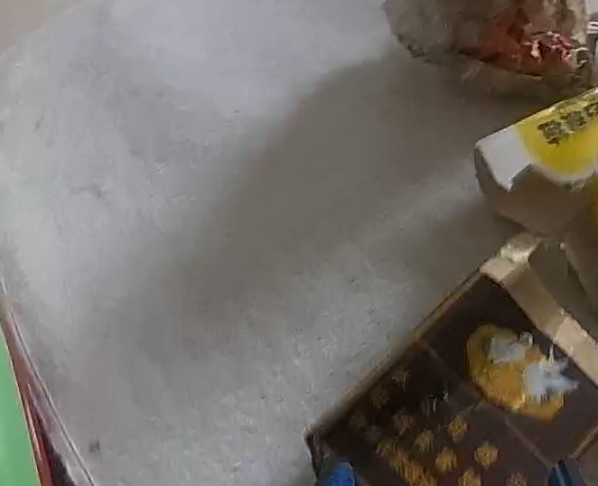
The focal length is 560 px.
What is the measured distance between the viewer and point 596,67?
0.202 meters

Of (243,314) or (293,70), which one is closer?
(243,314)

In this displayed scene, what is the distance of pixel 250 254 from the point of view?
175 mm

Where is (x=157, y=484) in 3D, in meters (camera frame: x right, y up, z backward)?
(-0.043, -0.064, -0.142)

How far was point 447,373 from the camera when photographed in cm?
12.5

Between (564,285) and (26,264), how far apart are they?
0.185 m

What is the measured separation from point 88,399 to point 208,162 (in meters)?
0.090

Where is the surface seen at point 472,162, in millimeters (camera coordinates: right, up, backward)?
(58, 29, -183)

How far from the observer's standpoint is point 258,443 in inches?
5.70

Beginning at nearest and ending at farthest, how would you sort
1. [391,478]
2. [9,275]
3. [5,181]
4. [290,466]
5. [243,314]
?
[391,478], [290,466], [243,314], [9,275], [5,181]

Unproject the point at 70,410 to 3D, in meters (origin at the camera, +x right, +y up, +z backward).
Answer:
(-0.073, -0.047, -0.156)

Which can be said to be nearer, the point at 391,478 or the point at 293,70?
the point at 391,478

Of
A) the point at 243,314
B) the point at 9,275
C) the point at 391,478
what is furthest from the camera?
the point at 9,275

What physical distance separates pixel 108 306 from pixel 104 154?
0.066 metres

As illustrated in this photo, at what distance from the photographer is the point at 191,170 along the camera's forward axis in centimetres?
19.7

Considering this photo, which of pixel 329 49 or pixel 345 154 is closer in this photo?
pixel 345 154

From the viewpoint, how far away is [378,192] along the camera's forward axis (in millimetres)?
181

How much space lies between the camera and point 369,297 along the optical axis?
16.2 cm

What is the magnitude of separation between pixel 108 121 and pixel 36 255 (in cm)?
6.2

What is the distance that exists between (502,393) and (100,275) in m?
0.132

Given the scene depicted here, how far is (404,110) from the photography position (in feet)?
0.650

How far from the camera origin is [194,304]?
16.9 centimetres

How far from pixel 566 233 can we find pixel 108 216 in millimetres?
153
